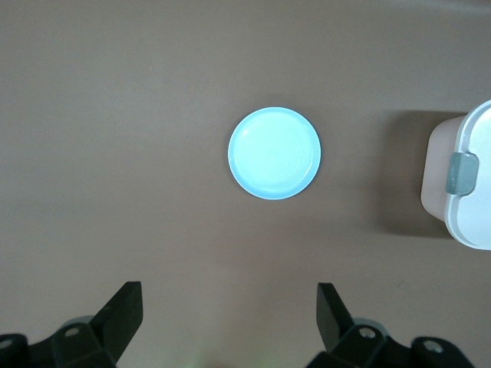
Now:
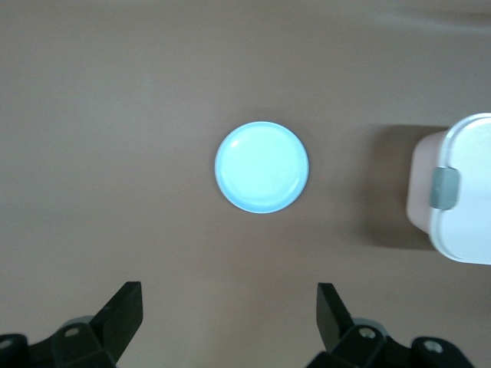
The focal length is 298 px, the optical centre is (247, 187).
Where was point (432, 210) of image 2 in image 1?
[448, 196]
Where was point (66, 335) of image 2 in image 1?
on the gripper
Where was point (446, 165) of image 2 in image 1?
[463, 150]
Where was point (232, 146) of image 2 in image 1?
[244, 132]
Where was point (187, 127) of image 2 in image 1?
[200, 113]
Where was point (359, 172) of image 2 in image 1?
[373, 158]
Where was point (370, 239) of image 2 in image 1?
[383, 227]
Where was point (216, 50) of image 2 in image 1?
[229, 35]
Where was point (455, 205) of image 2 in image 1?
[472, 190]
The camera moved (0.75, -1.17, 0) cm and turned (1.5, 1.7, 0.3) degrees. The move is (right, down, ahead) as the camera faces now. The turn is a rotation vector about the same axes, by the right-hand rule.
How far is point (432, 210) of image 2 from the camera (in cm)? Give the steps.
Same point in image 1: (448, 196)
Lens distortion: small
With the camera's turn undone = (448, 196) rotated by (-1.5, -1.7, -0.3) degrees = (436, 203)
Shift in y = 203 − 210 = -7 px, too small to triangulate
Depth by eye ≈ 47.7 cm
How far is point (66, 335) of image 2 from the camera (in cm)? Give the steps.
Same point in image 1: it moves with the camera, so can't triangulate
Depth by eye ≈ 10.2 cm
